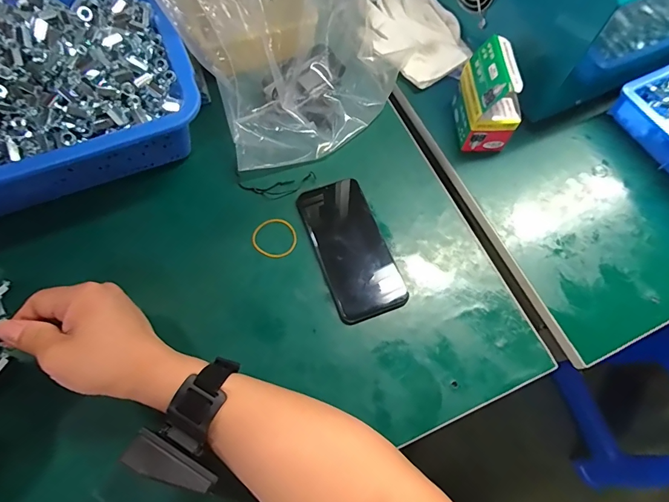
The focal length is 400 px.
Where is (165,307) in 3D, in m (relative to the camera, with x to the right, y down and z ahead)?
(-0.169, 0.056, 0.397)

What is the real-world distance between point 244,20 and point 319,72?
103 millimetres

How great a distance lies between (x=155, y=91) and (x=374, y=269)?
280mm

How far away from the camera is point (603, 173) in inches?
18.87

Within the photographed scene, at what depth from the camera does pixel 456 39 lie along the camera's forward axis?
1.739ft

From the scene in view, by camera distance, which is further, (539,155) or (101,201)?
(539,155)

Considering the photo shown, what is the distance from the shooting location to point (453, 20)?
53.3cm

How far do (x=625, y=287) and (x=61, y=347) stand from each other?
1.733 feet

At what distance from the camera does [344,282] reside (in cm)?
41.0

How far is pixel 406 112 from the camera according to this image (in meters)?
0.490

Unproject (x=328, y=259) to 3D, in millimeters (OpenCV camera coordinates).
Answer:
(-6, 9, 421)

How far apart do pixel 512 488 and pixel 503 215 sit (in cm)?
85.0

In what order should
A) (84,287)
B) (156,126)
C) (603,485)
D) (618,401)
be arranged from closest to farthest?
(84,287) < (156,126) < (603,485) < (618,401)

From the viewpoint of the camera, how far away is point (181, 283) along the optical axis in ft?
1.339

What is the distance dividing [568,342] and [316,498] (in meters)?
0.287

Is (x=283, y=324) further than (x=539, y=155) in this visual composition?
No

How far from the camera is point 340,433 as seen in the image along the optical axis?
292mm

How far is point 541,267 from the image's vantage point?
43.4 centimetres

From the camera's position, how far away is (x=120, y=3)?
0.421m

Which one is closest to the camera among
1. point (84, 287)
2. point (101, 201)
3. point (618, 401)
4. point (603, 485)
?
point (84, 287)

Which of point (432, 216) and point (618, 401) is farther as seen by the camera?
point (618, 401)

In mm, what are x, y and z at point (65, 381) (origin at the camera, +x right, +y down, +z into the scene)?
(-197, 96, 292)

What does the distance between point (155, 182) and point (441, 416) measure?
38.9 cm
